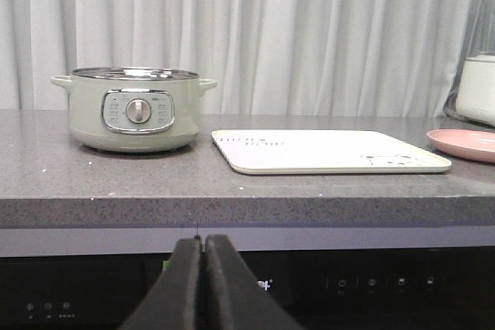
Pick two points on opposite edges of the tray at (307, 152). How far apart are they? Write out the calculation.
Physical size: about 38.1 cm
Edge pixels: (221, 152), (431, 152)
Apparent size = 431 - 221 = 210 px
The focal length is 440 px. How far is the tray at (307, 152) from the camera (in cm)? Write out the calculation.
Distance from the camera = focal length * physical size / apparent size = 440 * 38.1 / 210 = 79.8 cm
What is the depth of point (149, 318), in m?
0.078
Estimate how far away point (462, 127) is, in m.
1.105
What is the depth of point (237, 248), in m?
0.619
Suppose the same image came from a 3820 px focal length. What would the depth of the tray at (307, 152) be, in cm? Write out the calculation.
Distance from the camera = focal length * physical size / apparent size = 3820 * 38.1 / 210 = 693.1 cm
